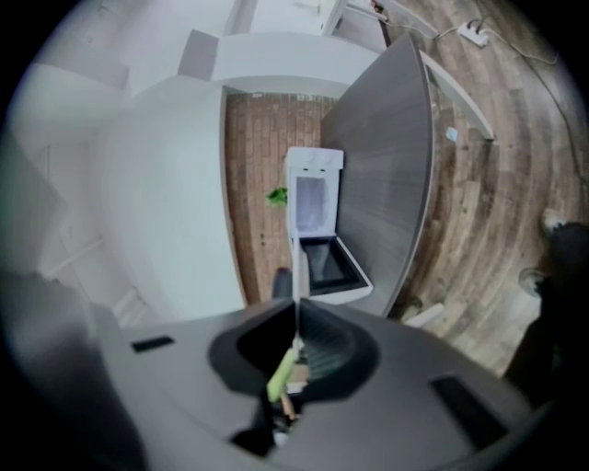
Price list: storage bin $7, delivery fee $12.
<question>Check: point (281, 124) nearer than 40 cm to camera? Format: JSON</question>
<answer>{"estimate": false}</answer>
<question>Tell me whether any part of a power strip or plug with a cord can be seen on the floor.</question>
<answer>Yes, a white one with a cord is on the floor near the top right.</answer>
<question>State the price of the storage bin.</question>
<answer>$7</answer>
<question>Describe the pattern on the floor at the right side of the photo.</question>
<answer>It has a wood-plank look with streaky brown and greyish grain.</answer>
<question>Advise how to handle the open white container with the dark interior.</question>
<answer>Hold it steady by its base and move the hinged-looking lid gently so it doesn't get strained.</answer>
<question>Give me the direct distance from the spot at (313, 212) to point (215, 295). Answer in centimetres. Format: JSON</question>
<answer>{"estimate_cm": 108.2}</answer>
